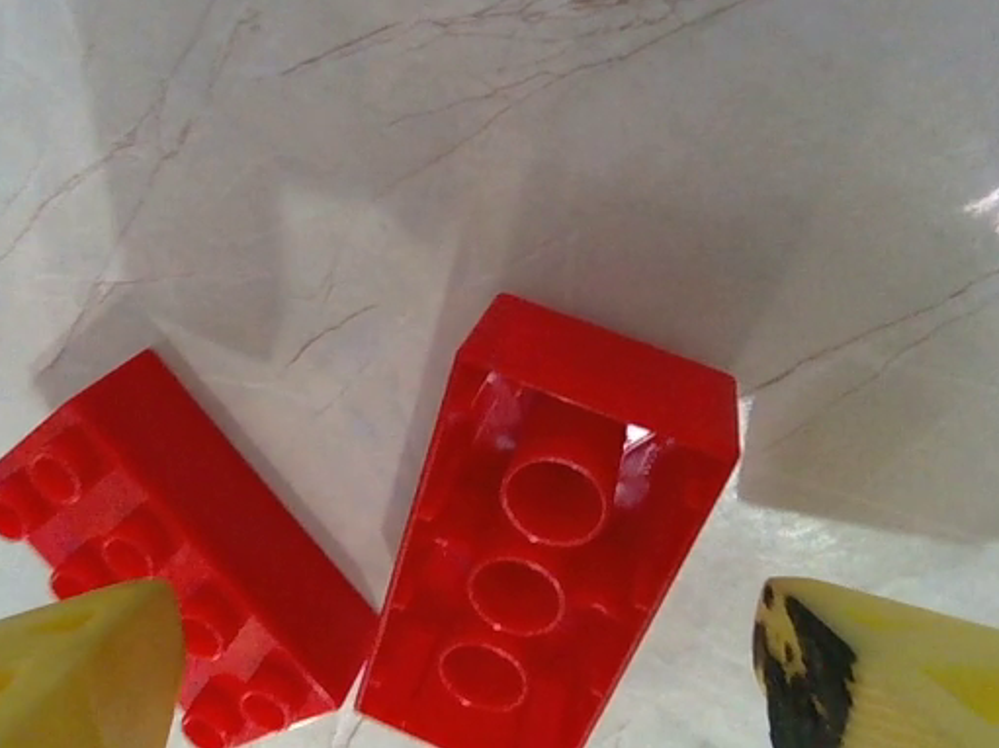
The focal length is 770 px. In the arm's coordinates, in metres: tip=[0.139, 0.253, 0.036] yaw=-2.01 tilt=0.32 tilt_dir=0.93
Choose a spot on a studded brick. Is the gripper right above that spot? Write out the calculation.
Studded brick: pixel (161, 541)
Going straight down, the gripper lands at: (480, 586)
Error right in the image ≈ -0.051 m
Error up in the image ≈ -0.005 m (measured in the arm's xy plane; from this camera angle, the point appears above the landing spot)
Image right, in the arm's axes = (cos(yaw), sin(yaw)) = (cos(-2.01), sin(-2.01)) = (-0.425, -0.905)
Image up, in the arm's axes = (-sin(yaw), cos(yaw)) = (0.905, -0.425)
Move = error right × image right + error up × image up = -0.051 × (-0.425, -0.905) + (-0.005) × (0.905, -0.425) = (0.017, 0.048) m
Goal = tip + move = (0.139, 0.253) + (0.017, 0.048) = (0.156, 0.301) m
Distance to move = √(0.017² + 0.048²) = 0.051 m
Lined up (within 0.02 m)? 0.051 ≥ 0.02, so no
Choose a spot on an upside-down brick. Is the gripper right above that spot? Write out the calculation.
Upside-down brick: pixel (562, 571)
Going straight down, the gripper lands at: (480, 586)
Error right in the image ≈ 0.010 m
Error up in the image ≈ 0.005 m
Image right, in the arm's axes = (cos(yaw), sin(yaw)) = (cos(-2.01), sin(-2.01)) = (-0.425, -0.905)
Image up, in the arm's axes = (-sin(yaw), cos(yaw)) = (0.905, -0.425)
Move = error right × image right + error up × image up = 0.010 × (-0.425, -0.905) + 0.005 × (0.905, -0.425) = (0.000, -0.011) m
Goal = tip + move = (0.139, 0.253) + (0.000, -0.011) = (0.139, 0.242) m
Distance to move = √(0.000² + (-0.011)²) = 0.011 m
Lined up (within 0.02 m)? 0.011 < 0.02, so yes
